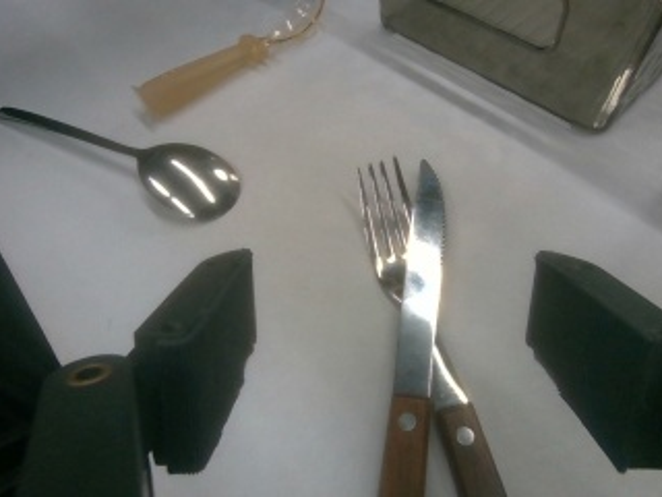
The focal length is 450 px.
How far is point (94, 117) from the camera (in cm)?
26.2
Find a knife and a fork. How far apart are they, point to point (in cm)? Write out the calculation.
Knife: pixel (404, 454), depth ~ 14.3 cm
Fork: pixel (385, 212), depth ~ 20.6 cm
Offset in the image plane ~ 8.2 cm
Depth offset = 20.6 - 14.3 = 6.3 cm
Distance = sqrt(offset in the image plane**2 + depth offset**2) = sqrt(8.2**2 + 6.3**2) = 10.3 cm
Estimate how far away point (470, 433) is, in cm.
14.6
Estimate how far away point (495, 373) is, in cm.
16.4
